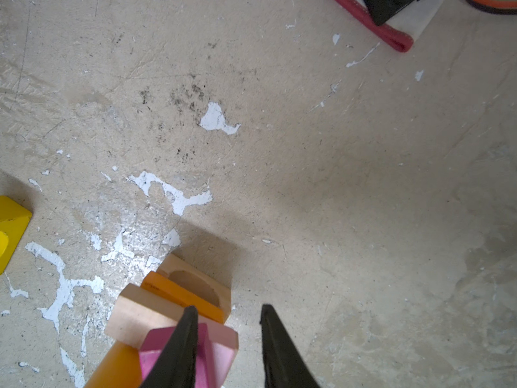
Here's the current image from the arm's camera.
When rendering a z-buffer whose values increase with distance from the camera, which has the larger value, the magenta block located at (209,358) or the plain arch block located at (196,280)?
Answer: the plain arch block
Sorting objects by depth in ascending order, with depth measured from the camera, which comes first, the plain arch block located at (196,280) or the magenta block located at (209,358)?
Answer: the magenta block
